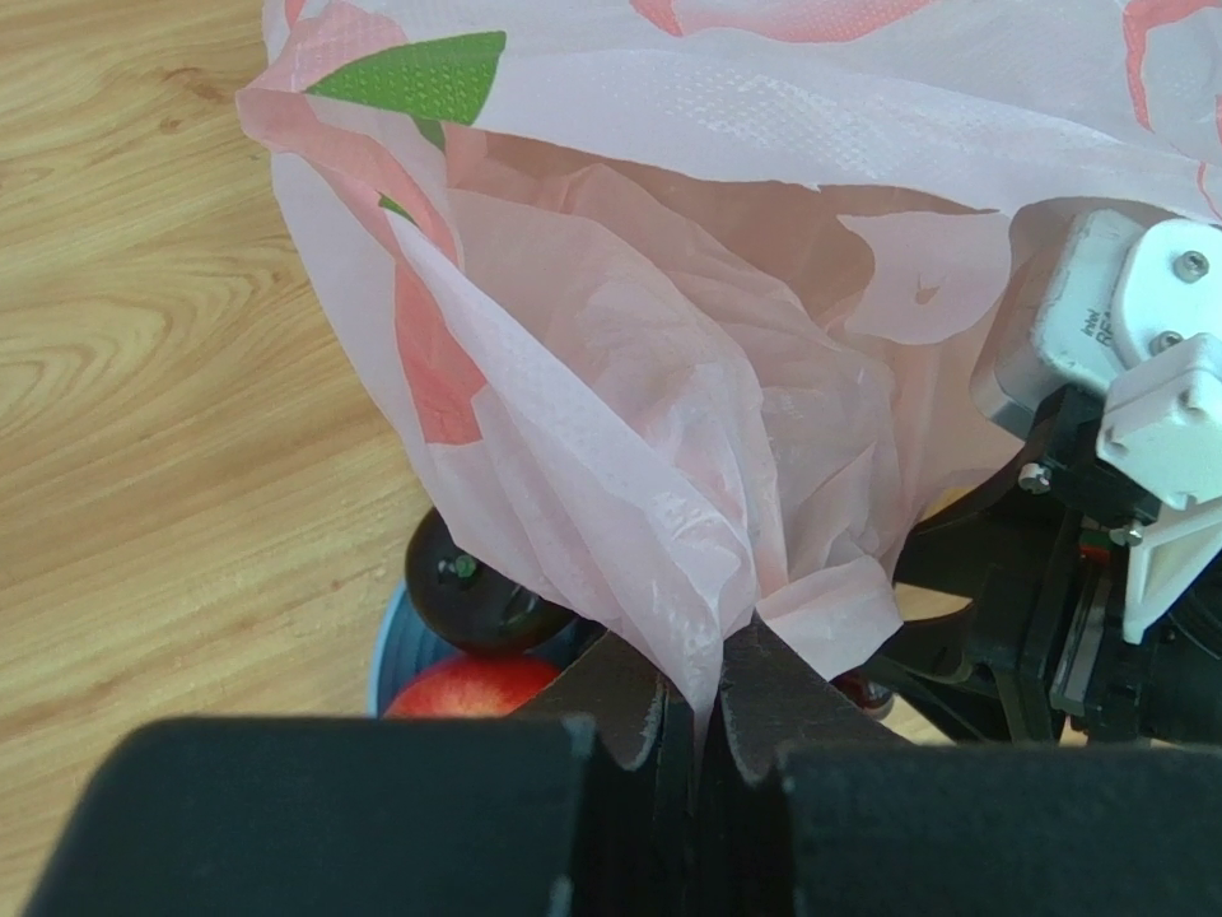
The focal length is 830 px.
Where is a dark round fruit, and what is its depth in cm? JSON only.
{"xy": [488, 615], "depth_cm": 27.3}
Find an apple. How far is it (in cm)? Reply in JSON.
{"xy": [470, 685], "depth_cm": 27.5}
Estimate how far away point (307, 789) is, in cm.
3.2
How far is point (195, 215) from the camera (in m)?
0.335
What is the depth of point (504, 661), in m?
0.285
